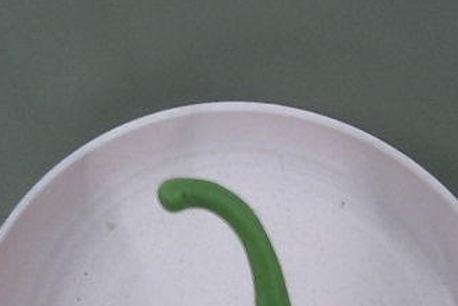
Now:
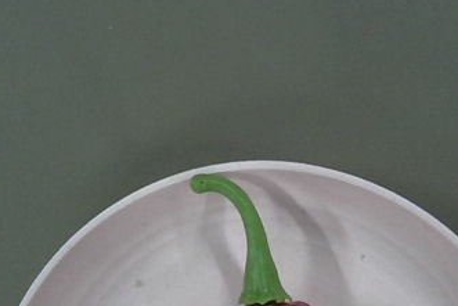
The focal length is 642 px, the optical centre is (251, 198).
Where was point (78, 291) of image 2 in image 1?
[48, 239]
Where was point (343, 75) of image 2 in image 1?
[327, 11]
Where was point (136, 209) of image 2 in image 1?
[105, 154]
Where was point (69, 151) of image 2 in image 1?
[39, 93]
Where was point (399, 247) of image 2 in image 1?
[382, 194]
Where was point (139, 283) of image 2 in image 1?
[112, 231]
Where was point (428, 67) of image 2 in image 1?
[418, 1]
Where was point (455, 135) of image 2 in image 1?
[445, 75]
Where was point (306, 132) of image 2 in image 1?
[287, 72]
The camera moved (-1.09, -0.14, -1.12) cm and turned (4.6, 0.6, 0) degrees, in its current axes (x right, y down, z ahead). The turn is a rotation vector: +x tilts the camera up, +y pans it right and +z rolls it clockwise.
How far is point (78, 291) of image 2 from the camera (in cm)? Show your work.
Same point in image 1: (48, 239)
Lens distortion: small
Without the rotation = (48, 239) rotated by (-4.6, -0.6, 0) degrees = (39, 291)
Disparity in x = 39 - 78 = -39 px
Pixels from centre = 39 - 251 = -212 px
Depth = (focal length × move right - pixels from centre × move ahead) / disparity = (642 × (-1.09) - (-212) × (-1.12)) / (-39) = (-699.78 - 237.44) / (-39) = -937.22 / (-39) = 24.0 cm
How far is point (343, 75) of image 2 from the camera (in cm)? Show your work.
Same point in image 1: (327, 11)
Lens distortion: small
Without the rotation = (327, 11) rotated by (-4.6, -0.6, 0) degrees = (319, 66)
Disparity in x = 319 - 343 = -24 px
Pixels from centre = 319 - 251 = 68 px
Depth = (focal length × move right - pixels from centre × move ahead) / disparity = (642 × (-1.09) - 68 × (-1.12)) / (-24) = (-699.78 - (-76.16)) / (-24) = -623.62 / (-24) = 26.0 cm
